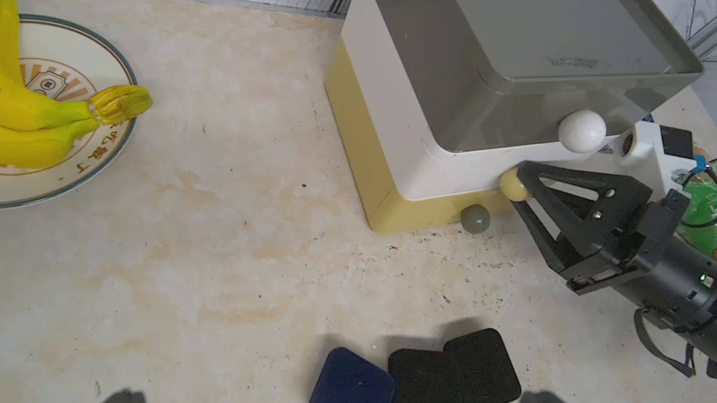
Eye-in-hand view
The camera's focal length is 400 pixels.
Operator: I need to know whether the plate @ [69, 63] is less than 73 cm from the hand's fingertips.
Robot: Yes.
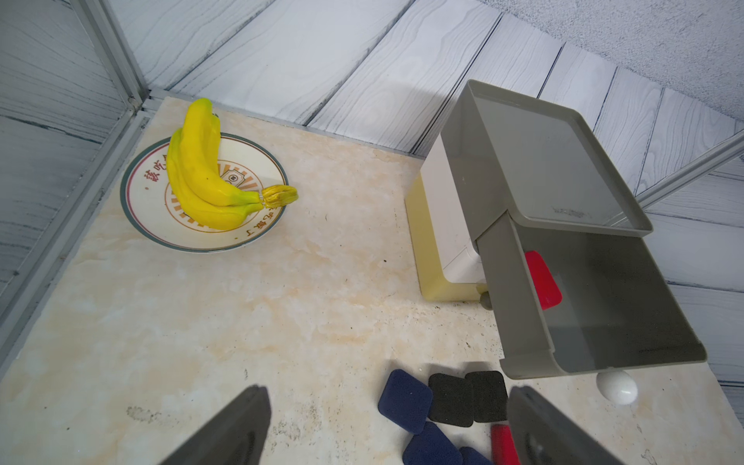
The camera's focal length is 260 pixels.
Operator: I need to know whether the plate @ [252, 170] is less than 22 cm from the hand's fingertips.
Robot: No.
